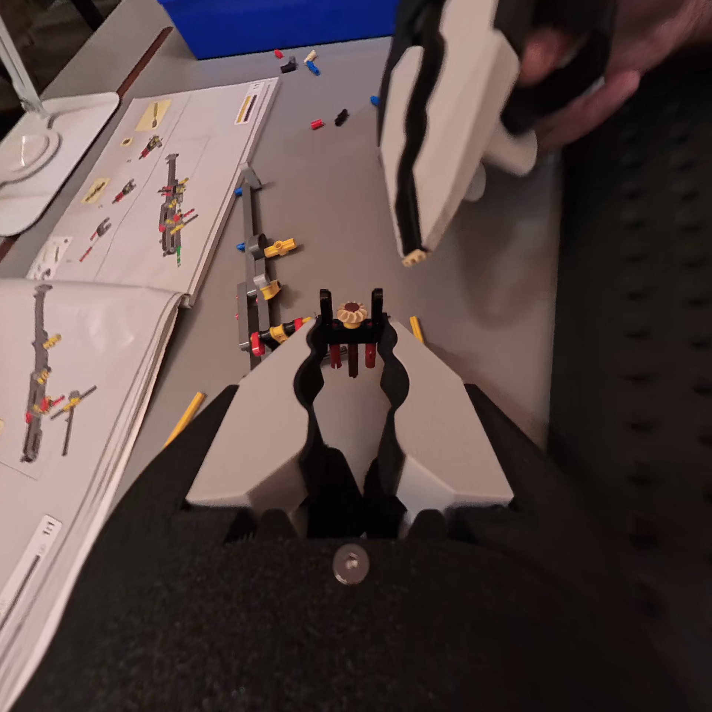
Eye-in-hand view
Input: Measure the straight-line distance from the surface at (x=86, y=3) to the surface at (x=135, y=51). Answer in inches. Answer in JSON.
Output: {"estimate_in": 79.0}
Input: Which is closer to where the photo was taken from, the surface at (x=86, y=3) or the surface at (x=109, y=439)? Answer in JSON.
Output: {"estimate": "surface at (x=109, y=439)"}
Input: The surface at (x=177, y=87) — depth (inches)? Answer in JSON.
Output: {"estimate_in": 14.1}
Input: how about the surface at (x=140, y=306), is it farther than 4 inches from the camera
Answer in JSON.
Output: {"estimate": true}
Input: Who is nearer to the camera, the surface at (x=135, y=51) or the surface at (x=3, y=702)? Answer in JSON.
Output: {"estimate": "surface at (x=3, y=702)"}
